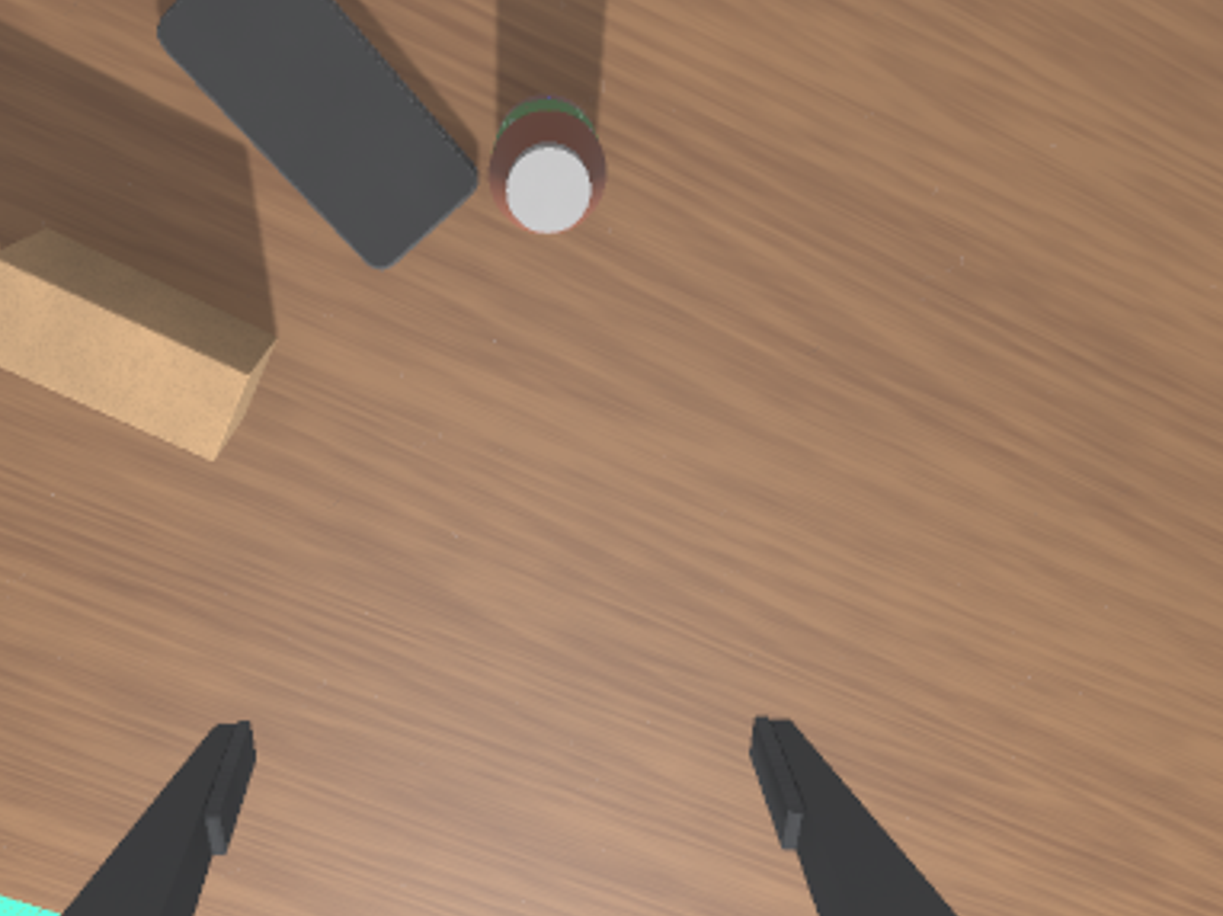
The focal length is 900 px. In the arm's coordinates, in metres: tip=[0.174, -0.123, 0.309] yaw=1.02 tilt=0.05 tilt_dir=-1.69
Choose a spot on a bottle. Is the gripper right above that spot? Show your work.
Bottle: at (545, 164)
Where the gripper would land: (524, 242)
Gap right in the image ≈ 0.008 m
Gap up in the image ≈ 0.053 m
Image right, in the arm's axes = (cos(yaw), sin(yaw)) = (cos(1.02), sin(1.02)) = (0.523, 0.852)
Image up, in the arm's axes = (-sin(yaw), cos(yaw)) = (-0.852, 0.523)
Move = gap right · image right + gap up · image up = 0.008 · (0.523, 0.852) + 0.053 · (-0.852, 0.523) = (-0.041, 0.035) m
Goal = tip + move = (0.174, -0.123) + (-0.041, 0.035) = (0.133, -0.088) m
Length of the move = √((-0.041)² + 0.035²) = 0.054 m
Lined up (within 0.02 m)? 0.054 ≥ 0.02, so no
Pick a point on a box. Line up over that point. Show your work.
Box: at (120, 341)
Where the gripper would land: (524, 242)
Gap right in the image ≈ -0.184 m
Gap up in the image ≈ -0.032 m
Image right, in the arm's axes = (cos(yaw), sin(yaw)) = (cos(1.02), sin(1.02)) = (0.523, 0.852)
Image up, in the arm's axes = (-sin(yaw), cos(yaw)) = (-0.852, 0.523)
Move = gap right · image right + gap up · image up = -0.184 · (0.523, 0.852) + (-0.032) · (-0.852, 0.523) = (-0.069, -0.174) m
Goal = tip + move = (0.174, -0.123) + (-0.069, -0.174) = (0.105, -0.297) m
Length of the move = √((-0.069)² + (-0.174)²) = 0.187 m
Lined up before moving (within 0.02 m)? 0.187 ≥ 0.02, so no
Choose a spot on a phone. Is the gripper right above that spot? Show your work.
Phone: at (315, 97)
Where the gripper would land: (524, 242)
Gap right in the image ≈ -0.093 m
Gap up in the image ≈ 0.067 m
Image right, in the arm's axes = (cos(yaw), sin(yaw)) = (cos(1.02), sin(1.02)) = (0.523, 0.852)
Image up, in the arm's axes = (-sin(yaw), cos(yaw)) = (-0.852, 0.523)
Move = gap right · image right + gap up · image up = -0.093 · (0.523, 0.852) + 0.067 · (-0.852, 0.523) = (-0.106, -0.044) m
Goal = tip + move = (0.174, -0.123) + (-0.106, -0.044) = (0.068, -0.167) m
Length of the move = √((-0.106)² + (-0.044)²) = 0.115 m
Lined up (within 0.02 m)? 0.115 ≥ 0.02, so no
